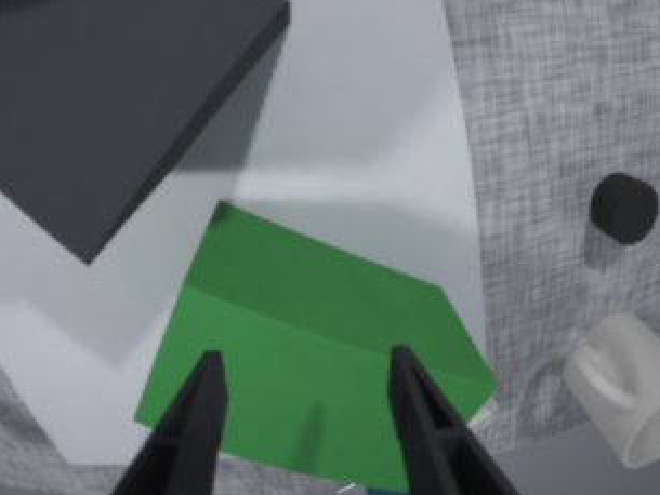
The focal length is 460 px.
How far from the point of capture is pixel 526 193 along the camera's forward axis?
0.715 feet

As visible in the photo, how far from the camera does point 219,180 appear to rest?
201mm

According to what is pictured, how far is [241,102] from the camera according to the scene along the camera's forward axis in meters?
0.187

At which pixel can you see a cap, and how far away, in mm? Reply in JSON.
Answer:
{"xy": [624, 208], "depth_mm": 203}

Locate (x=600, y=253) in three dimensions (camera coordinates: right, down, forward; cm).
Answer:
(15.8, 1.0, 23.9)

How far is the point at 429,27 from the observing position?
7.08 inches

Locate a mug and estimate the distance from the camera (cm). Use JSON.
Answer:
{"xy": [641, 377], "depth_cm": 21.3}

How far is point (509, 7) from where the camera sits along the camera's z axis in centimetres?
17.8

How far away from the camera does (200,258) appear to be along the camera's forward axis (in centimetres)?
15.2

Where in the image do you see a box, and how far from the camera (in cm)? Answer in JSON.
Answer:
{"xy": [76, 29], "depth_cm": 8.7}

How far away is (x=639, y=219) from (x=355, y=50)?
172mm

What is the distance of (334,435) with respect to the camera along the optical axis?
16.5 cm

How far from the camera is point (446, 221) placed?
220 mm

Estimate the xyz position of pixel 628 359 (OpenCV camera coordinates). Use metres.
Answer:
(0.173, 0.073, 0.227)
